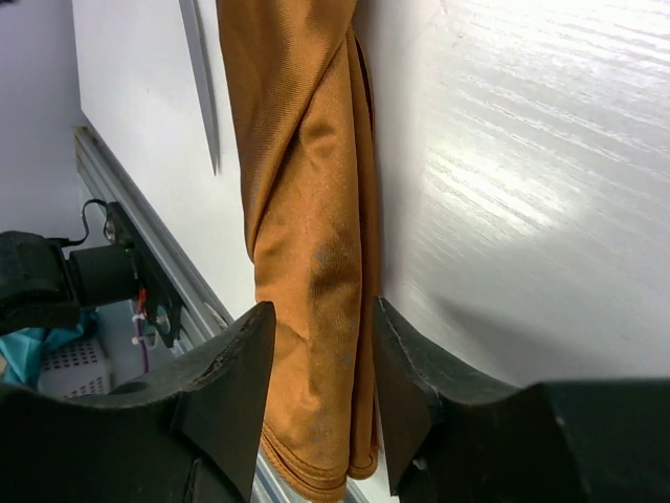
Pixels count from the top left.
**How far are the spot at pixel 541,410 and the spot at pixel 631,193 from each other, in millimetres?**
Roughly 94 millimetres in a straight line.

**Compute the depth of the spot at pixel 649,342 in camera coordinates. Measure in millimetres.**
The depth is 105 millimetres.

**Could you estimate how far the spot at pixel 211,25 is from the camera, in millimetres?**
249 millimetres, roughly.

**Report the depth value at the spot at pixel 631,193. Measure in millimetres.**
Estimated at 102 millimetres.

**Report the depth value at the spot at pixel 541,410. Measure in millimetres.**
About 33 millimetres.

**Is the spot at pixel 424,272 more remote from the camera than the spot at pixel 214,237?**
no

**What's the distance to the spot at pixel 344,436 from the camera position, in millimetres?**
Approximately 180 millimetres.

